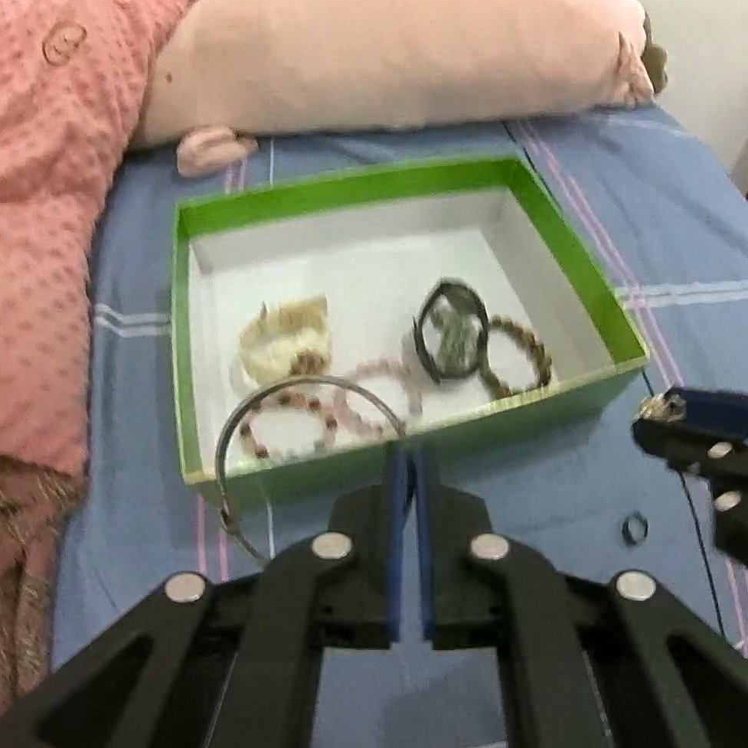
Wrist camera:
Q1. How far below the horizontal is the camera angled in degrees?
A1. Approximately 62°.

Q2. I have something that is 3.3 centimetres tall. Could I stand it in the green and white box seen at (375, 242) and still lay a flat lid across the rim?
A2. Yep.

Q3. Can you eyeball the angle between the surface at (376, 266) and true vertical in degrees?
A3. Approximately 88°.

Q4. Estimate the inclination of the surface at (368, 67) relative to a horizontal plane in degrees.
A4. Approximately 62°.

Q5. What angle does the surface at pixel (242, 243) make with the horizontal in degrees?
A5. Approximately 86°.

